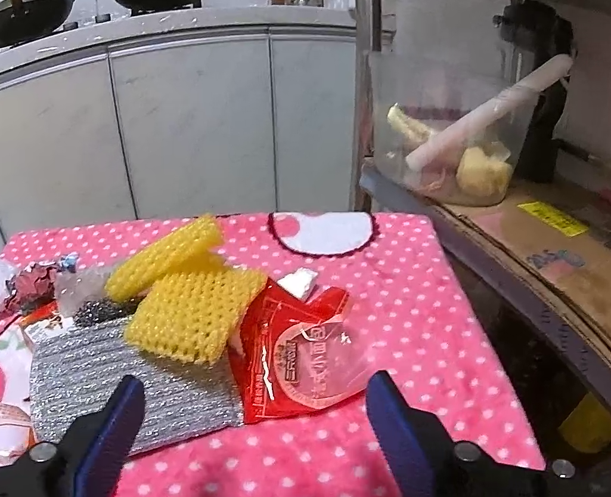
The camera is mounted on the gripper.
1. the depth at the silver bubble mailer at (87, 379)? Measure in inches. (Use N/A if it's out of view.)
6.8 in
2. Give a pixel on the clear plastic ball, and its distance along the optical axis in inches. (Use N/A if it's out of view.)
N/A
